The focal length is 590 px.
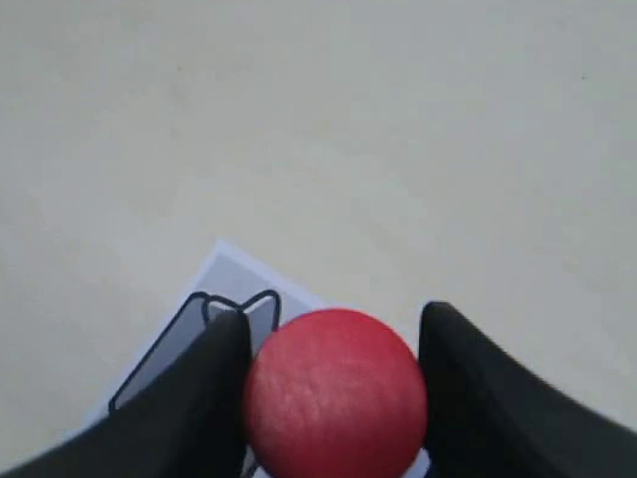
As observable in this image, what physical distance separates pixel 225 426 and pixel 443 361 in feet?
0.12

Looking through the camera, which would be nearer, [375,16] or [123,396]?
[123,396]

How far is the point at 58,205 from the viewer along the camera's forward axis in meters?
0.23

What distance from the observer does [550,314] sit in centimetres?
20.4

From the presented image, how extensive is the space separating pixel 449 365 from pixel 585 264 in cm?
13.6

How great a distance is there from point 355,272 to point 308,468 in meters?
0.11

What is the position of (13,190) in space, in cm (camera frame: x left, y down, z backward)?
(11.9, -1.9, -23.1)

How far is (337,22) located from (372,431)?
199 mm

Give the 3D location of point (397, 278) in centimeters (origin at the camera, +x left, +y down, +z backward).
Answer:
(-2.8, 1.4, -21.2)

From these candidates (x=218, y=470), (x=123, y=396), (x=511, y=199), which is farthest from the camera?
(x=511, y=199)

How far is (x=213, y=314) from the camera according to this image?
0.21m

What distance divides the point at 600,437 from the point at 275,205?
16.7cm

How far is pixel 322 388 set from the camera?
10.7cm

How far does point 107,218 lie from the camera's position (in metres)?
0.23

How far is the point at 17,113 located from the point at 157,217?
8.0cm

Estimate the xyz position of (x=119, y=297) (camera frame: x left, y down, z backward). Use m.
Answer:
(0.071, 0.021, -0.213)

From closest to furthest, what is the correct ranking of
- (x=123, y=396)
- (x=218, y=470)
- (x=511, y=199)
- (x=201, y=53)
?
(x=218, y=470)
(x=123, y=396)
(x=511, y=199)
(x=201, y=53)

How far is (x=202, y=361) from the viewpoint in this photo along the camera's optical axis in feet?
0.31

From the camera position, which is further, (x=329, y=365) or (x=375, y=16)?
(x=375, y=16)

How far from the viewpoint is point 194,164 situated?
9.16 inches

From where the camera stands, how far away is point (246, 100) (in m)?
0.24

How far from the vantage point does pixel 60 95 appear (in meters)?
0.25

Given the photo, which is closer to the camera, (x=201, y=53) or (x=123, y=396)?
(x=123, y=396)
